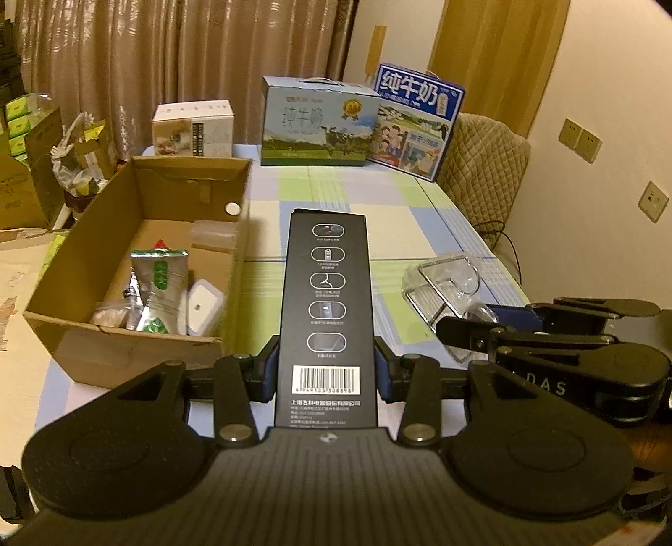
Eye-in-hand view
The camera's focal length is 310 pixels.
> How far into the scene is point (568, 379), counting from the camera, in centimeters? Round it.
Estimated at 8 cm.
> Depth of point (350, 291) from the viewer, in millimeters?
Roughly 139 mm.
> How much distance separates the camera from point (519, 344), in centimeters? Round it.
12 cm.
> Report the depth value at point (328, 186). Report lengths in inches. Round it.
About 27 in from the camera.
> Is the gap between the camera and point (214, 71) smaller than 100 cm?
no
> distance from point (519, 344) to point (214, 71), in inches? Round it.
Estimated: 65 in.
